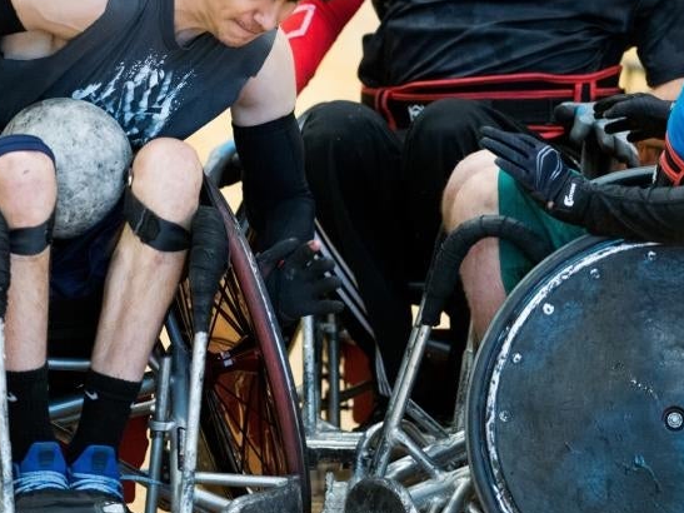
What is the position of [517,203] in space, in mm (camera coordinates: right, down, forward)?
(290, -88, 7386)

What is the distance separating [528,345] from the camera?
6.81 metres

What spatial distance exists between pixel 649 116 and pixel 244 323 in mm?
781

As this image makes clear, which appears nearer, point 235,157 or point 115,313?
point 115,313

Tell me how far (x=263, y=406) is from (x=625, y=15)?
162 centimetres

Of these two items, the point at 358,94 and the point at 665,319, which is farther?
the point at 358,94

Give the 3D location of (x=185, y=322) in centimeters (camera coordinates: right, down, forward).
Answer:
(-26, 11, 744)

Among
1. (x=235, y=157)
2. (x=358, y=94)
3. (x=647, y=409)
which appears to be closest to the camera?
(x=647, y=409)

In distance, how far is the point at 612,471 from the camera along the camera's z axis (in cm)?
682

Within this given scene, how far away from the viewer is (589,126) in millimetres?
7594

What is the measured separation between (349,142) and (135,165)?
51.3 inches

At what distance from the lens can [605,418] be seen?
6.81 m

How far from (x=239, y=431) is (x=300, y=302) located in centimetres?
40

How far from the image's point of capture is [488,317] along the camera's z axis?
740cm

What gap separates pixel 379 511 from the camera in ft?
23.4

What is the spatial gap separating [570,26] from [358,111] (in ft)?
1.96

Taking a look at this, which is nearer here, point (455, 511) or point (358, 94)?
point (455, 511)

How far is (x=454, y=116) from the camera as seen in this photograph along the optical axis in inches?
321

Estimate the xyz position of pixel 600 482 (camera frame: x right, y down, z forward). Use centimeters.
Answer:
(39, 34, 682)

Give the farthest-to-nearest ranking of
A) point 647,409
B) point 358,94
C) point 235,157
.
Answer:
point 358,94 > point 235,157 > point 647,409

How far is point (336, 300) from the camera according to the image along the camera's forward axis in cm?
759

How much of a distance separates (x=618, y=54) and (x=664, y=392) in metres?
2.22

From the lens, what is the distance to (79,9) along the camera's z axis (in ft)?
22.9
